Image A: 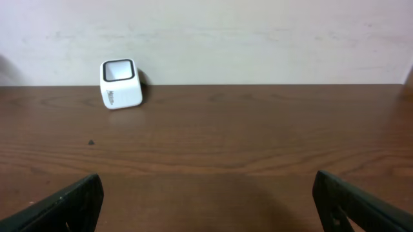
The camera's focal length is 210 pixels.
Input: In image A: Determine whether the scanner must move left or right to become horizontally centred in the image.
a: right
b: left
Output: a: right
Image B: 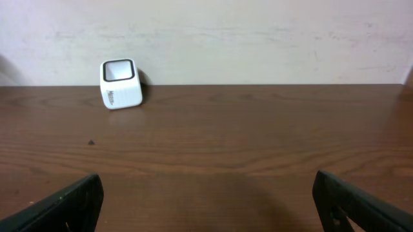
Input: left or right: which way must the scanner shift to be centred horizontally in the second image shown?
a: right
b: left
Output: a: right
